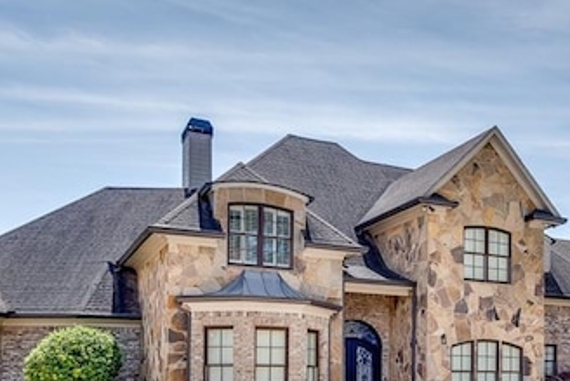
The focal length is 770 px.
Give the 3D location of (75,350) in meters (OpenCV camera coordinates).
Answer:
(-5.76, 4.42, 21.27)

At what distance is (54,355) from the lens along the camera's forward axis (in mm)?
21023

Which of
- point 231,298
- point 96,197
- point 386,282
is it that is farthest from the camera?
point 96,197

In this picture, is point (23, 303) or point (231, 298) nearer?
point (231, 298)

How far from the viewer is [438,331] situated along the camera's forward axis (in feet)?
76.3

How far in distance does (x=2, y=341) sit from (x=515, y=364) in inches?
645

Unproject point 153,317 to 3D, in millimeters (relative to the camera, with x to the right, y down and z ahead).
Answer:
(-3779, 3677, 22229)

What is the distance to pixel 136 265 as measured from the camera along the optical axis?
2550 centimetres

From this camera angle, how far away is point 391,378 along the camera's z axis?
2448cm

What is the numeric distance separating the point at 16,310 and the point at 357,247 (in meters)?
10.7

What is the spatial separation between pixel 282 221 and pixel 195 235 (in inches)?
104

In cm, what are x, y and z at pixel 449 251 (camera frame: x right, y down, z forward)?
(515, 191, 2379)

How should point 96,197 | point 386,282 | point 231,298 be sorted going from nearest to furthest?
point 231,298, point 386,282, point 96,197

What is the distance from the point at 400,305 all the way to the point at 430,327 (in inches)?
69.6

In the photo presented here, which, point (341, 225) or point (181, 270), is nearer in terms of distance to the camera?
point (181, 270)

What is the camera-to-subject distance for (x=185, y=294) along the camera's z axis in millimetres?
20347

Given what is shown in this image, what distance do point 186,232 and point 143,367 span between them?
19.1ft

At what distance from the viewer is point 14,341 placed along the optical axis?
24221mm

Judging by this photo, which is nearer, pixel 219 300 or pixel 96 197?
pixel 219 300

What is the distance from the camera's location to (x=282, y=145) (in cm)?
2780

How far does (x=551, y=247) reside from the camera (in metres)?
31.3

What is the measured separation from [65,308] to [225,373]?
7.06 m

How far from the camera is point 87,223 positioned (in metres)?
28.7
